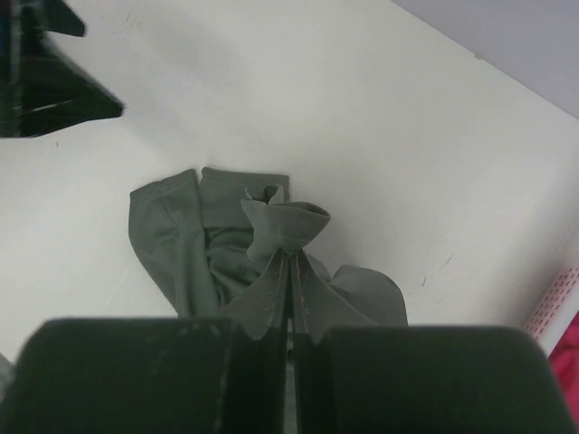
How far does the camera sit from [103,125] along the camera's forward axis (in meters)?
0.494

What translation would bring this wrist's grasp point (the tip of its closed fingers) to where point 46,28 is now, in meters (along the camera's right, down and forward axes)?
(-0.130, -0.121, 0.038)

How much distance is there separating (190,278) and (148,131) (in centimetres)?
21.2

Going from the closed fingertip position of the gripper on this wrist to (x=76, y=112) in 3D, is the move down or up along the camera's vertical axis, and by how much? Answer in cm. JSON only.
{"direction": "up", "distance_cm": 9.6}

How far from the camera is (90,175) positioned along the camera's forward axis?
1.595 feet

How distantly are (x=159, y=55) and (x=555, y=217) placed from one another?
1.888 ft

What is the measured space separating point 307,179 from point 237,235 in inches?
4.62

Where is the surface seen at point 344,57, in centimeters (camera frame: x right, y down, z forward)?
(7.4, -22.6, 48.2)

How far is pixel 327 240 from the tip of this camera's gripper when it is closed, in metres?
0.312

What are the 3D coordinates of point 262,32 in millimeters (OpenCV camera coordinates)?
(-39, -267, 494)

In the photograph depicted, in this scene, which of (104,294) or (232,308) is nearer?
(232,308)

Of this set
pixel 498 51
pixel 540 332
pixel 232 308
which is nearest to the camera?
pixel 232 308

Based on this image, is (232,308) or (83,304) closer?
(232,308)

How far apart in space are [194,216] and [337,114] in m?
0.235

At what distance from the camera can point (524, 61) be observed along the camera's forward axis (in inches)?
16.56

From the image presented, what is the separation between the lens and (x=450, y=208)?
453mm

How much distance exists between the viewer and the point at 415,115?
0.468m

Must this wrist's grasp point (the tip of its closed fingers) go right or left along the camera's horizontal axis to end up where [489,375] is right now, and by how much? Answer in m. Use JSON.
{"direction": "right", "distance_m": 0.018}

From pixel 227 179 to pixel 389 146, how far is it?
0.220 metres

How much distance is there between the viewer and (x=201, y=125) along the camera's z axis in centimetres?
48.5

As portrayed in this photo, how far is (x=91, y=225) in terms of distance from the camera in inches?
18.83

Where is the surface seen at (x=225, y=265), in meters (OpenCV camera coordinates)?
(-0.084, 0.056, 0.457)

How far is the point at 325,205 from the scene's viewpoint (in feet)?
1.518

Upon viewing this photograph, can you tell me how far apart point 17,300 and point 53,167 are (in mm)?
188

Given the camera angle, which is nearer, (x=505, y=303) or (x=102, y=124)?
(x=505, y=303)

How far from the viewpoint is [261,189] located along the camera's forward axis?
1.534ft

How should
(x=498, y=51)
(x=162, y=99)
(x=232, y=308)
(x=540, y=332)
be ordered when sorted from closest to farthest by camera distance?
(x=232, y=308)
(x=540, y=332)
(x=498, y=51)
(x=162, y=99)
